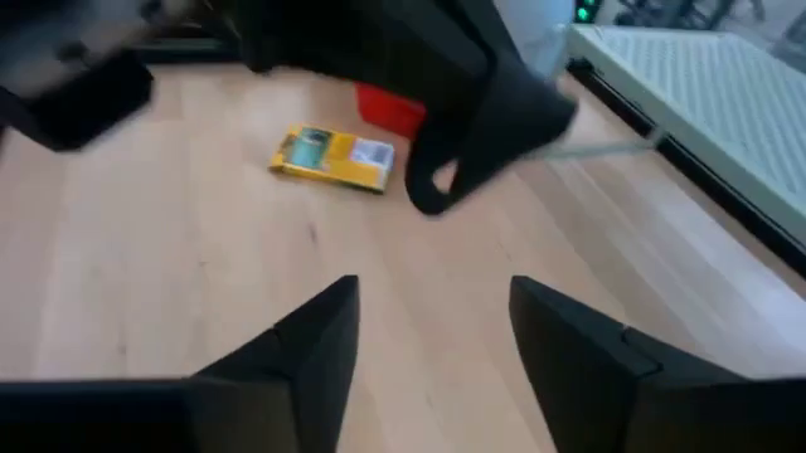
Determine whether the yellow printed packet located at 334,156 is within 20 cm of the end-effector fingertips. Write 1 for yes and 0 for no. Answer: 0
